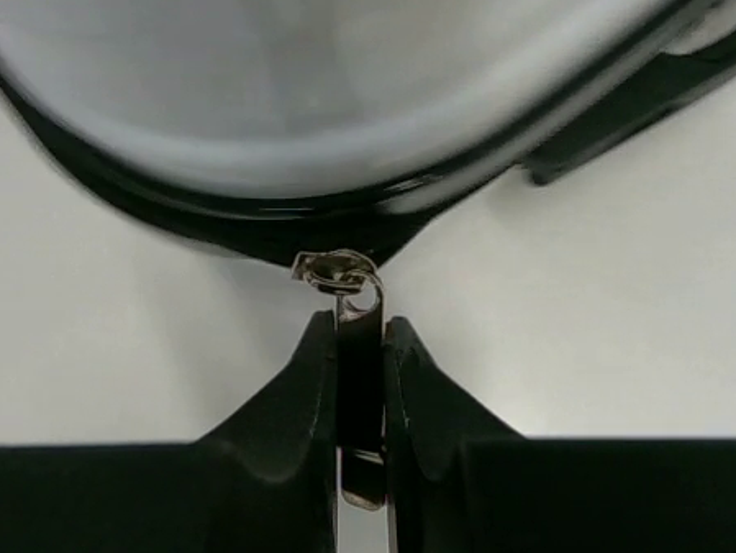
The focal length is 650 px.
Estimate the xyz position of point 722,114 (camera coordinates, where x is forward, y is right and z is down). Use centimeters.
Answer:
(24.1, 13.6, -6.2)

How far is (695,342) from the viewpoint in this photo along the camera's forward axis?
0.226 meters

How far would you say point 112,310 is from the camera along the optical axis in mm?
239

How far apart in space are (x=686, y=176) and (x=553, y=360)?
0.283 feet

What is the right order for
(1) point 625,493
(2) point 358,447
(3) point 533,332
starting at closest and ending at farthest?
(1) point 625,493 → (2) point 358,447 → (3) point 533,332

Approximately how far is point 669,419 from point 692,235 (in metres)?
0.066

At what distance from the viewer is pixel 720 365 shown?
22.4 centimetres

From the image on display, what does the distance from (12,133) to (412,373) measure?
0.725 ft

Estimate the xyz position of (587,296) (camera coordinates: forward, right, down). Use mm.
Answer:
(230, 79, 7)

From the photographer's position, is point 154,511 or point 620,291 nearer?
point 154,511

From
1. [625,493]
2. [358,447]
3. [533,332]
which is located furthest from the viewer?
[533,332]

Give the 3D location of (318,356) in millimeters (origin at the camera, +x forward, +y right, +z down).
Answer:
(116, -9, 14)

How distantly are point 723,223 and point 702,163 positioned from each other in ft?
0.079

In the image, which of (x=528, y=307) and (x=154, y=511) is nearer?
(x=154, y=511)

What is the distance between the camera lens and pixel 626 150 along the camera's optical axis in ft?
0.786

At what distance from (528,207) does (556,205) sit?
0.010 m

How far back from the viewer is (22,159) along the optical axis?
251 mm

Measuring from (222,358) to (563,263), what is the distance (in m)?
0.128

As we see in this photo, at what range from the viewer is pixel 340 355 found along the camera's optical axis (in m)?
0.123

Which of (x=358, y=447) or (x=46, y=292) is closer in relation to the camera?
(x=358, y=447)

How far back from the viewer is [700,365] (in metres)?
0.224

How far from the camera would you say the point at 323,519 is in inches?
3.54

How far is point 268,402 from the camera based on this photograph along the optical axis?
95mm
